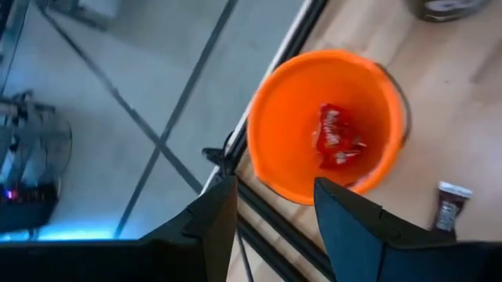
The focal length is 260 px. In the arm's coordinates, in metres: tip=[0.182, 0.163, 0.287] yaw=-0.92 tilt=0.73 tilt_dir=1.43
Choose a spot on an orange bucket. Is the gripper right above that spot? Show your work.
Orange bucket: at (325, 125)
Spot straight below the gripper: (356, 183)
Gap right in the image ≈ -0.052 m
Gap up in the image ≈ 0.080 m
Image right, in the arm's axes = (cos(yaw), sin(yaw)) = (cos(-0.92), sin(-0.92)) = (0.606, -0.796)
Image up, in the arm's axes = (-sin(yaw), cos(yaw)) = (0.796, 0.606)
Move = gap right × image right + gap up × image up = -0.052 × (0.606, -0.796) + 0.080 × (0.796, 0.606) = (0.032, 0.090) m
Target = tip + move = (0.182, 0.163) + (0.032, 0.090) = (0.214, 0.253) m
Length of the move = √(0.032² + 0.090²) = 0.096 m
Lined up (within 0.02 m)? 0.096 ≥ 0.02, so no
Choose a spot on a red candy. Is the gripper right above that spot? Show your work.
Red candy: at (337, 137)
Spot straight below the gripper: (356, 183)
Gap right in the image ≈ -0.036 m
Gap up in the image ≈ 0.061 m
Image right, in the arm's axes = (cos(yaw), sin(yaw)) = (cos(-0.92), sin(-0.92)) = (0.606, -0.796)
Image up, in the arm's axes = (-sin(yaw), cos(yaw)) = (0.796, 0.606)
Move = gap right × image right + gap up × image up = -0.036 × (0.606, -0.796) + 0.061 × (0.796, 0.606) = (0.027, 0.066) m
Target = tip + move = (0.182, 0.163) + (0.027, 0.066) = (0.209, 0.229) m
Length of the move = √(0.027² + 0.066²) = 0.071 m
Lined up (within 0.02 m)? 0.071 ≥ 0.02, so no
